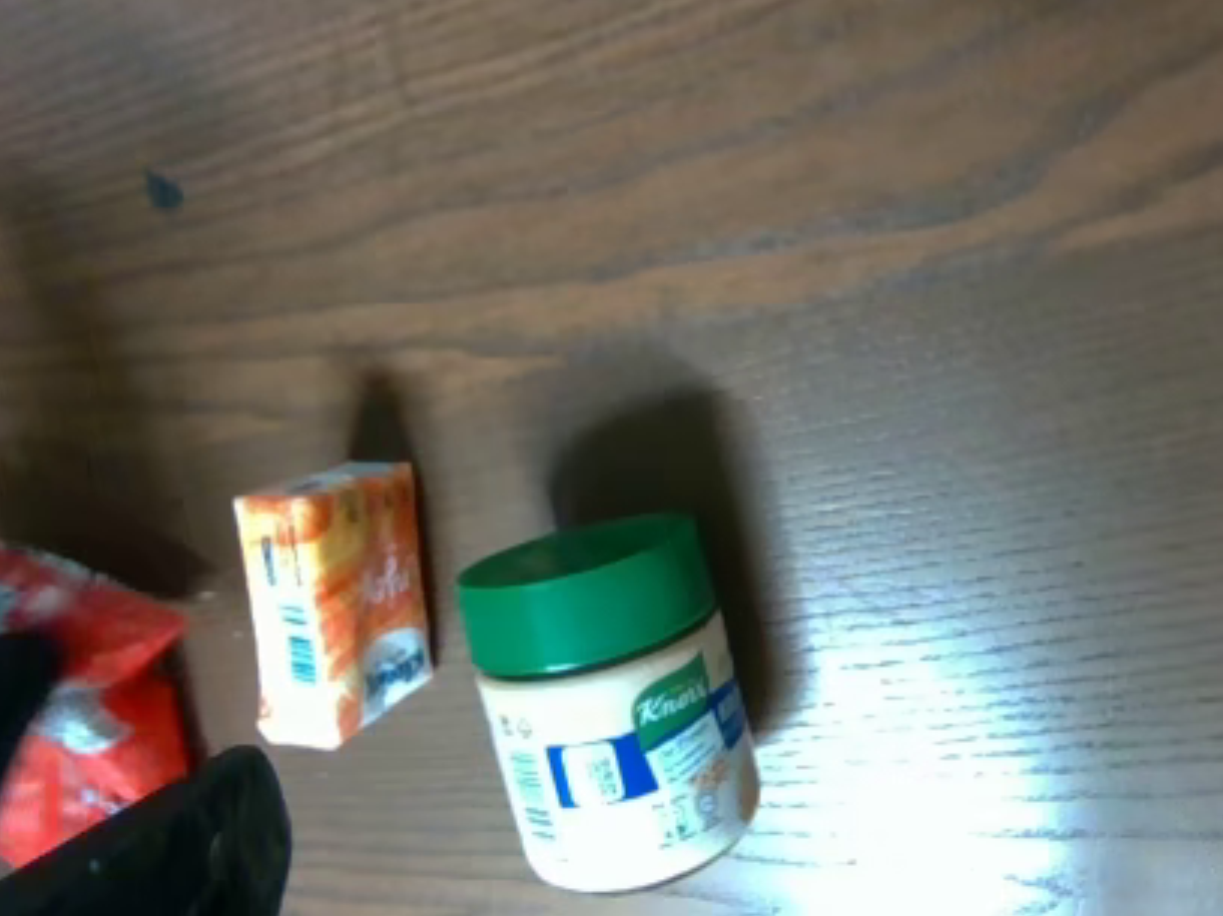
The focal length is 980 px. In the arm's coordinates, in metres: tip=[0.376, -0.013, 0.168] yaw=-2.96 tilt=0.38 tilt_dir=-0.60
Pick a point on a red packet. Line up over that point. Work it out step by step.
Red packet: pixel (103, 749)
Spot straight below the gripper: (933, 482)
Gap right in the image ≈ -0.281 m
Gap up in the image ≈ -0.108 m
Image right, in the arm's axes = (cos(yaw), sin(yaw)) = (cos(-2.96), sin(-2.96)) = (-0.984, -0.181)
Image up, in the arm's axes = (-sin(yaw), cos(yaw)) = (0.181, -0.984)
Move = gap right × image right + gap up × image up = -0.281 × (-0.984, -0.181) + (-0.108) × (0.181, -0.984) = (0.257, 0.157) m
Goal = tip + move = (0.376, -0.013) + (0.257, 0.157) = (0.633, 0.144) m
Distance to move = √(0.257² + 0.157²) = 0.301 m
Lined up to begin with (within 0.02 m)? 0.301 ≥ 0.02, so no
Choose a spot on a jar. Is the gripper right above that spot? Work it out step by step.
Jar: pixel (590, 611)
Spot straight below the gripper: (933, 482)
Gap right in the image ≈ -0.074 m
Gap up in the image ≈ -0.024 m
Image right, in the arm's axes = (cos(yaw), sin(yaw)) = (cos(-2.96), sin(-2.96)) = (-0.984, -0.181)
Image up, in the arm's axes = (-sin(yaw), cos(yaw)) = (0.181, -0.984)
Move = gap right × image right + gap up × image up = -0.074 × (-0.984, -0.181) + (-0.024) × (0.181, -0.984) = (0.068, 0.037) m
Goal = tip + move = (0.376, -0.013) + (0.068, 0.037) = (0.444, 0.024) m
Distance to move = √(0.068² + 0.037²) = 0.077 m
Lined up (within 0.02 m)? 0.077 ≥ 0.02, so no
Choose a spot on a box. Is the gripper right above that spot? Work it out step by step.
Box: pixel (329, 530)
Spot straight below the gripper: (933, 482)
Gap right in the image ≈ -0.165 m
Gap up in the image ≈ -0.017 m
Image right, in the arm's axes = (cos(yaw), sin(yaw)) = (cos(-2.96), sin(-2.96)) = (-0.984, -0.181)
Image up, in the arm's axes = (-sin(yaw), cos(yaw)) = (0.181, -0.984)
Move = gap right × image right + gap up × image up = -0.165 × (-0.984, -0.181) + (-0.017) × (0.181, -0.984) = (0.159, 0.047) m
Goal = tip + move = (0.376, -0.013) + (0.159, 0.047) = (0.535, 0.034) m
Distance to move = √(0.159² + 0.047²) = 0.166 m
Lined up (within 0.02 m)? 0.166 ≥ 0.02, so no
